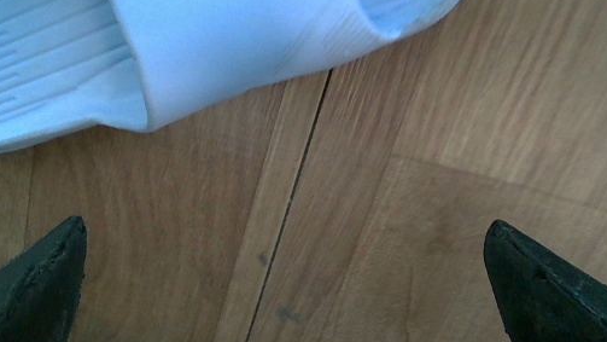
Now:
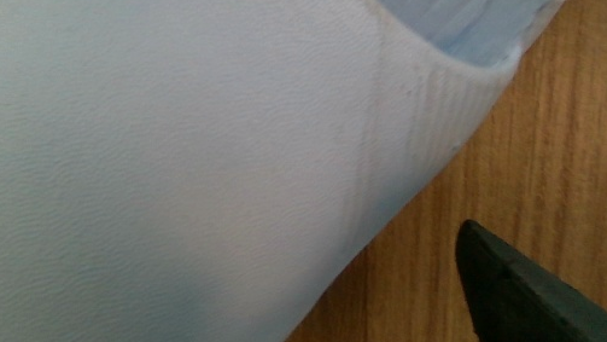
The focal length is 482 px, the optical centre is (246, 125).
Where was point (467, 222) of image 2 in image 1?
on the gripper
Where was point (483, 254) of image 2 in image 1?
on the gripper
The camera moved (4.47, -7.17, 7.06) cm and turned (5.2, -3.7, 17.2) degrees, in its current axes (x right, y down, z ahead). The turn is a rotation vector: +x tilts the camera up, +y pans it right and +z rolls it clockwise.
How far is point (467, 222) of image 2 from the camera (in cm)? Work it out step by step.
Match in image 1: it moves with the camera, so can't triangulate
Estimated depth: about 9.8 cm
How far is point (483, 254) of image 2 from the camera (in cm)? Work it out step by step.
Match in image 1: it moves with the camera, so can't triangulate
Estimated depth: about 8.9 cm
